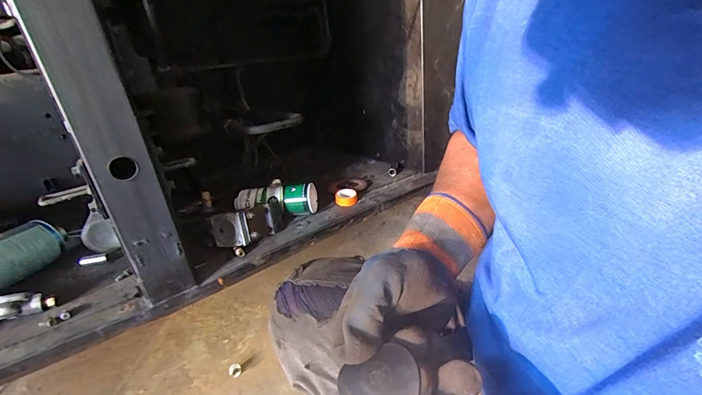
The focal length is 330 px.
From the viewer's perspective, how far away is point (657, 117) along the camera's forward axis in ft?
0.446

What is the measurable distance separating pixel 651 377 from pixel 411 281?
130 millimetres

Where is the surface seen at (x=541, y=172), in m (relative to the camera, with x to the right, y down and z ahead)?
(0.118, -0.015, 0.206)

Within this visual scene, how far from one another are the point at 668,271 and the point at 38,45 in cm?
58.9

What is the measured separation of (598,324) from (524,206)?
0.264 ft

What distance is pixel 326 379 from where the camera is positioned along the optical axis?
35.4 centimetres

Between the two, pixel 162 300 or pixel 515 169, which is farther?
pixel 162 300

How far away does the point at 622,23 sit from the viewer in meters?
0.146

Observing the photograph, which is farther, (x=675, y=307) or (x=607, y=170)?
(x=607, y=170)

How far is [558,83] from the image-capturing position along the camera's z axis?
181 millimetres

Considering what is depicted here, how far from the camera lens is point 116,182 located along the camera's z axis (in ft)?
1.349

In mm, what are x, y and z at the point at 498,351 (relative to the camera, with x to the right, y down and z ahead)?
(108, 113, 243)

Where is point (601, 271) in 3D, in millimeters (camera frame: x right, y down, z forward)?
(133, 39, 176)

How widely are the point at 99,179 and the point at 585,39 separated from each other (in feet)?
1.603

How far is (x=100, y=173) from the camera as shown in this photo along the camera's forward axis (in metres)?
0.397

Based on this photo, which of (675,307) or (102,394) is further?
(102,394)

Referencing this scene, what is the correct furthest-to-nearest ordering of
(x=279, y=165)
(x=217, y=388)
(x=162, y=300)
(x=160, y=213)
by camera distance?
(x=279, y=165), (x=217, y=388), (x=162, y=300), (x=160, y=213)

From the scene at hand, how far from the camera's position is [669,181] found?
0.138 metres

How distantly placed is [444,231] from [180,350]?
0.909 meters

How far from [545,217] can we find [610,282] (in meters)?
0.051

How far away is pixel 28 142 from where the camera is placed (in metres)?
0.876

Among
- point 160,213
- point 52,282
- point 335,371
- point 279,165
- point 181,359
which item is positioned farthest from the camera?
point 279,165

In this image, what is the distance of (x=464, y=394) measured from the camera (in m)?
0.188
